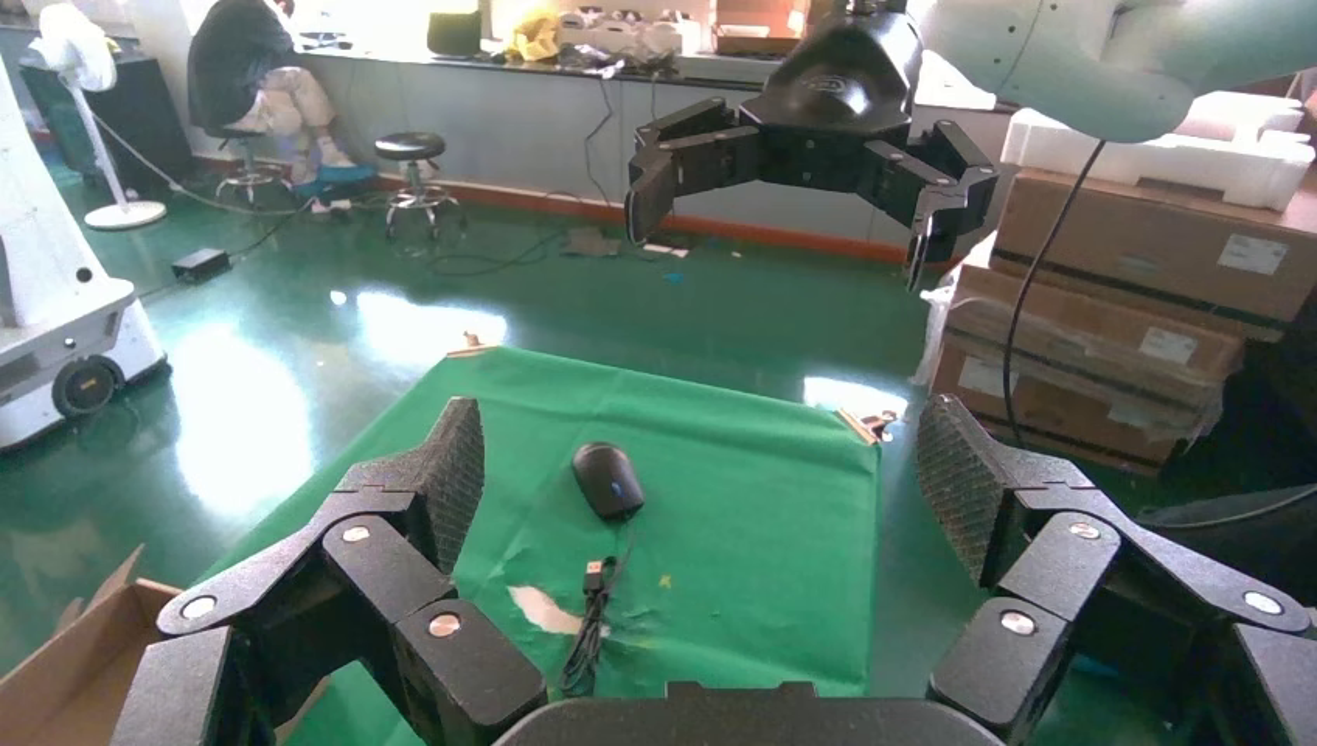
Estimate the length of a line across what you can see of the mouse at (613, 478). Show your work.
Actual size ≈ 5.8 cm
Edges: (582, 494), (634, 468)
Size in the image = √((634 − 582)² + (494 − 468)²) = 58 px
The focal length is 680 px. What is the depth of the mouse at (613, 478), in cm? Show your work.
Distance = focal length × actual size / size in the image = 680 × 5.8 / 58 = 68.0 cm
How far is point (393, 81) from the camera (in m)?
2.45
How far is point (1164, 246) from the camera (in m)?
1.04
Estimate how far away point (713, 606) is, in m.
0.59
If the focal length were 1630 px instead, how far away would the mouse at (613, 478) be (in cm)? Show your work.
Distance = focal length × actual size / size in the image = 1630 × 5.8 / 58 = 163.0 cm
